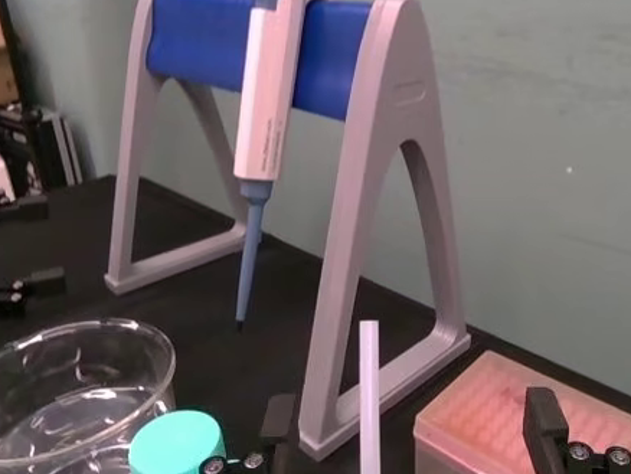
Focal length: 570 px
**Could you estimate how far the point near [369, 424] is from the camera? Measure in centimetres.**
19.9 cm.

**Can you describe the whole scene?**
A black tabletop stands against a plain grey-green wall, and a grey stand with a blue crossbar holds a white and blue pipette. In front are a clear round glass container, something with a round turquoise top, a pale upright stick-like object and a translucent box with a pinkish grid pattern. Dark gripper parts show along the bottom edge, and some clutter is visible in the background at the left.

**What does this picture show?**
A pipette hangs from a grey and blue stand on a black surface, with a clear glass container and a pinkish translucent box nearby.

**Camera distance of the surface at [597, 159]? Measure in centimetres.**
62.0 cm.

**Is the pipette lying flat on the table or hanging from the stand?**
It is hanging from the stand with its tip pointing down.

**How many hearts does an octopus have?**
An octopus has three hearts.

